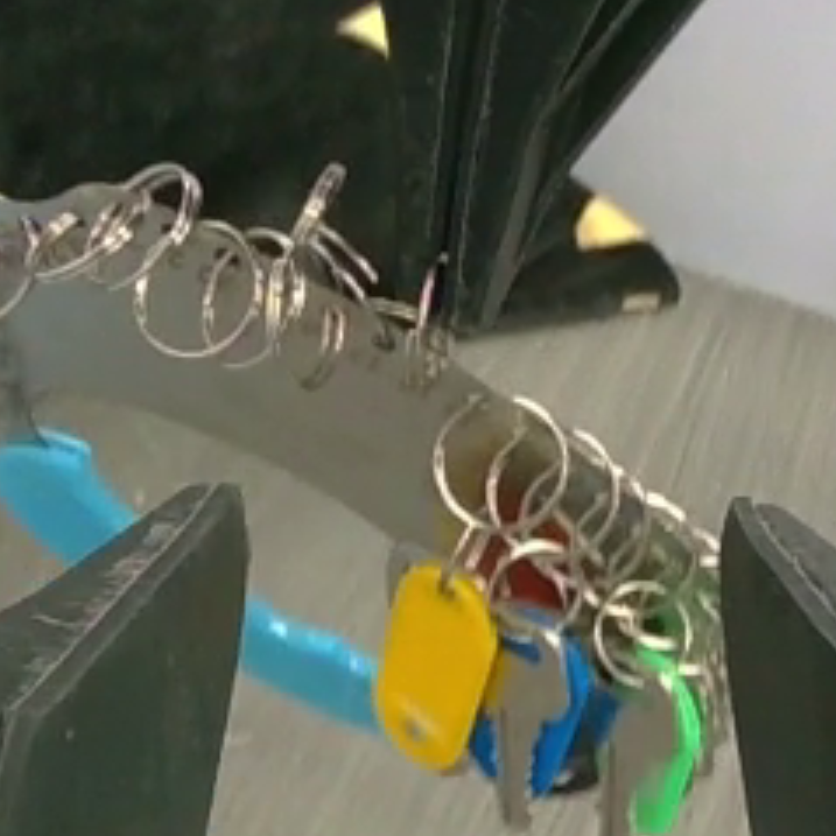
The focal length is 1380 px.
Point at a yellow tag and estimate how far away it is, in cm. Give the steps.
Location: (438, 655)
Opposite edges: (387, 650), (487, 684)
Size in pixels = √((487 − 387)² + (684 − 650)²) = 106 px
Physical size ≈ 1.9 cm
Depth = focal length × physical size / size in pixels = 1380 × 1.9 / 106 = 24.7 cm
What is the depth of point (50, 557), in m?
0.519
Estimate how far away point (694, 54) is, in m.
0.745
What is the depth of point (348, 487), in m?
0.227
